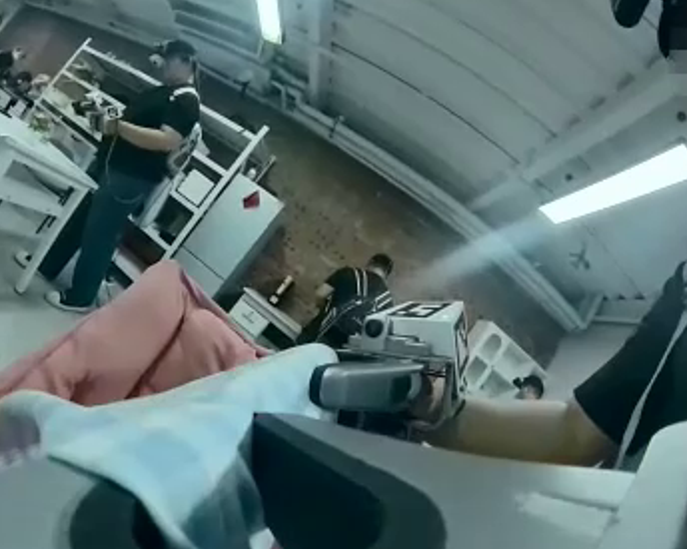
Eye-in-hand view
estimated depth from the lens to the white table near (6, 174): 0.69 metres
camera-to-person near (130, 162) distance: 1.19 metres
